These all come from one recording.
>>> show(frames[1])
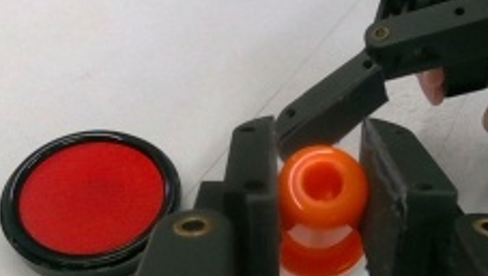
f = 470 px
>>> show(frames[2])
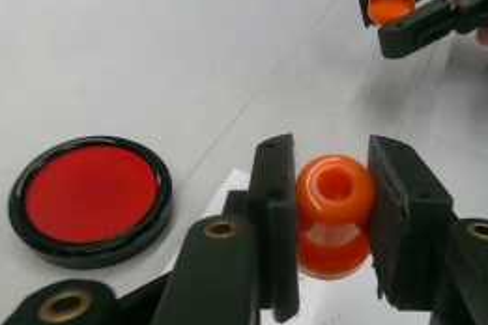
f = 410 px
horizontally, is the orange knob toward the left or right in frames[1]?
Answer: Right.
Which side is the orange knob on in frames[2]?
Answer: Right.
